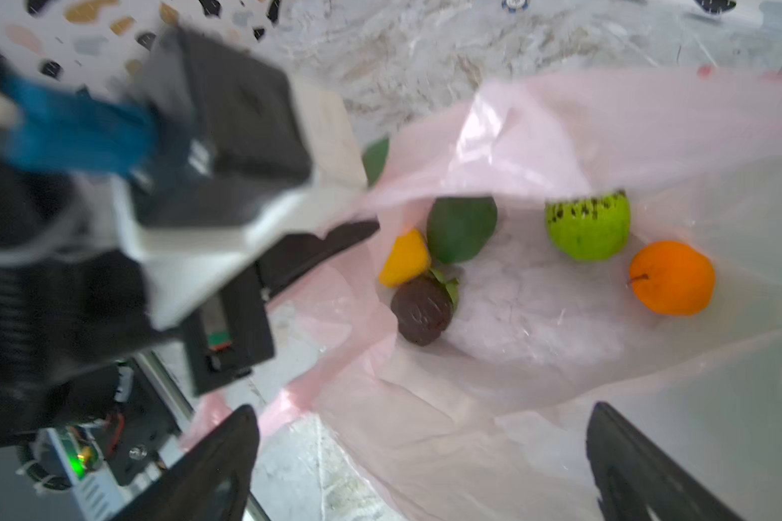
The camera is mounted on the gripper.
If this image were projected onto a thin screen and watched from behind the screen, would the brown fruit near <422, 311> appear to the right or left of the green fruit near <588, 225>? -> Right
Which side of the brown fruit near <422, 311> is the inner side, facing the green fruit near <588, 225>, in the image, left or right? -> Right
